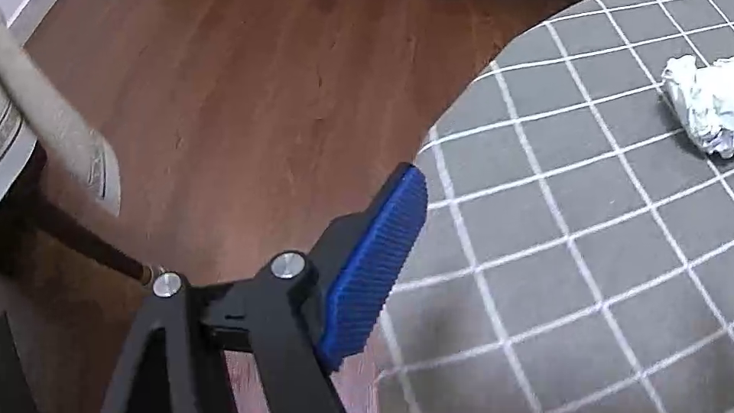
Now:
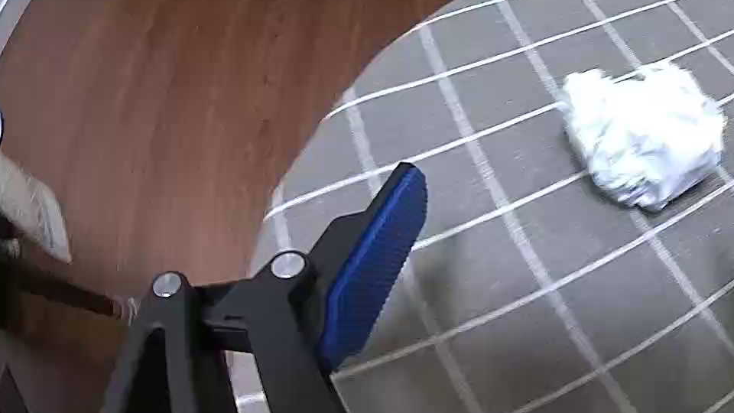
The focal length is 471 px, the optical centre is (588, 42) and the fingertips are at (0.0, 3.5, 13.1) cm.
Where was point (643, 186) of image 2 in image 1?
[721, 136]
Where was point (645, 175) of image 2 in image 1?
[723, 127]
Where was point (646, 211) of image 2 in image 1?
[719, 158]
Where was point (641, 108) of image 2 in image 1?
[720, 83]
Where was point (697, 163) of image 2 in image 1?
out of view
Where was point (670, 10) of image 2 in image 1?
[731, 30]
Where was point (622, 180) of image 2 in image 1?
[707, 129]
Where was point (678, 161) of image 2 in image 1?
out of view
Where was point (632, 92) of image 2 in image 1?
[713, 73]
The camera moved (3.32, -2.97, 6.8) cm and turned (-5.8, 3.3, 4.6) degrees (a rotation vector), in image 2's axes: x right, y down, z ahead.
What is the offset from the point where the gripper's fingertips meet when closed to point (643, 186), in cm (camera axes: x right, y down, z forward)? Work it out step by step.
Same point in image 1: (721, 136)
Lens distortion: small
Without the rotation = (721, 136) rotated by (5.8, -3.3, -4.6) degrees = (696, 77)
Parallax in y = 77 − 186 = -109 px
Pixels from centre = 77 − 42 = 35 px
Depth = (focal length × move down − pixels from centre × move ahead) / parallax = (471 × (-2.97) − 35 × 6.8) / (-109) = (-1398.87 − 238) / (-109) = -1636.87 / (-109) = 15.0 cm
Right of the camera ≈ 1.8 cm
Down from the camera ≈ 4.8 cm
Offset = (right, down, depth) − fingertips = (1.8, 4.8, 15.0) − (0.0, 3.5, 13.1) = (1.8, 1.3, 1.9) cm
If I closed now, would that point be between the fingertips? no
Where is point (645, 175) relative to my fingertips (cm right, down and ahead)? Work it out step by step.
Same point in image 1: (723, 127)
Lens distortion: small
Without the rotation = (723, 127) rotated by (5.8, -3.3, -4.6) degrees = (697, 68)
Parallax in y = 68 − 175 = -107 px
Pixels from centre = 68 − 42 = 26 px
Depth = (focal length × move down − pixels from centre × move ahead) / parallax = (471 × (-2.97) − 26 × 6.8) / (-107) = (-1398.87 − 176.8) / (-107) = -1575.67 / (-107) = 14.7 cm
Right of the camera = (x − centre x) × depth / focal length = (645 − 588) × 14.7 / 471 = 1.8 cm
Down from the camera = (y − centre y) × depth / focal length = (175 − 42) × 14.7 / 471 = 4.2 cm
Offset = (right, down, depth) − fingertips = (1.8, 4.2, 14.7) − (0.0, 3.5, 13.1) = (1.8, 0.7, 1.6) cm
If I closed now, would that point be between the fingertips? maybe
